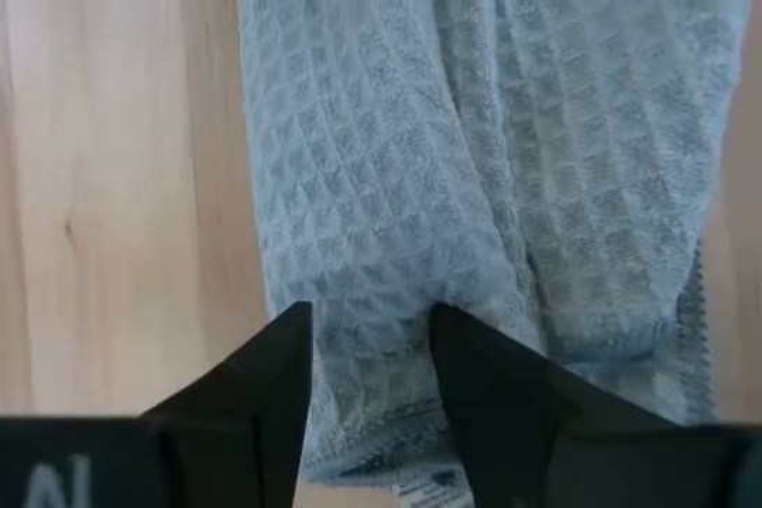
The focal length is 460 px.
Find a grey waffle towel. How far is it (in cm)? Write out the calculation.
Position in the image: (484, 133)
Edge pixels: (261, 242), (697, 242)
Size in the image = 697 - 261 = 436 px
Real size ~ 9.8 cm
Distance = focal length * real size / size in the image = 460 * 9.8 / 436 = 10.3 cm
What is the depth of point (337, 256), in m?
0.110
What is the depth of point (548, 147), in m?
0.105
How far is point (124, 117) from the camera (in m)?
0.168
